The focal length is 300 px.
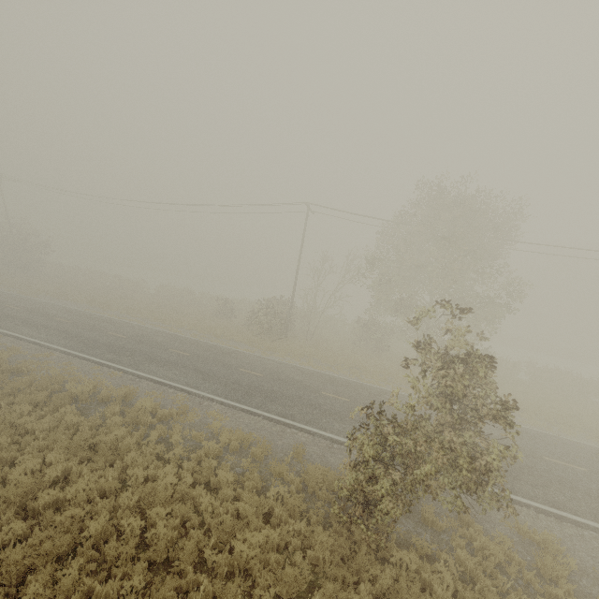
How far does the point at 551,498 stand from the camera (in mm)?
10328

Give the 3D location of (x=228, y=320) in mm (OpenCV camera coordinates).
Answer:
(-7174, 2138, 30406)

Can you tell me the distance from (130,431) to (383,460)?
8.60 metres

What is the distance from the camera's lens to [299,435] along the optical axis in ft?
39.4

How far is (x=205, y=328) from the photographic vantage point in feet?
86.8

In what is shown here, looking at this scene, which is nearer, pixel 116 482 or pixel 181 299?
pixel 116 482

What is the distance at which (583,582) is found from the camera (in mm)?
7523

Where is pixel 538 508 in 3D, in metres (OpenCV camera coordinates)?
(7.84, 6.86, 9.82)

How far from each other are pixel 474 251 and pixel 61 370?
23.5 m

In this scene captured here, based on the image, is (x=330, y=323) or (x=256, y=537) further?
(x=330, y=323)

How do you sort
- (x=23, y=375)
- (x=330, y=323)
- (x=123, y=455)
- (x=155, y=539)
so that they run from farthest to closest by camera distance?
(x=330, y=323)
(x=23, y=375)
(x=123, y=455)
(x=155, y=539)

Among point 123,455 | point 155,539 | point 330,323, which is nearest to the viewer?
point 155,539

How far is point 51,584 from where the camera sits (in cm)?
583

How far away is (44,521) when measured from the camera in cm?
679

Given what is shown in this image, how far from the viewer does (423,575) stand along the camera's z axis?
696 cm

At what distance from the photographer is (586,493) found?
10.8 meters

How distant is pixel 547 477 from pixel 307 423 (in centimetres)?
933

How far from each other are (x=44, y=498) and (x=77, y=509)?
1301 mm

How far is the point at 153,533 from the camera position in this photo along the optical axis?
701cm

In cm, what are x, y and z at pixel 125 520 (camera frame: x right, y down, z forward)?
(-397, 507, 686)

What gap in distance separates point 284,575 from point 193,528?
2.55 meters
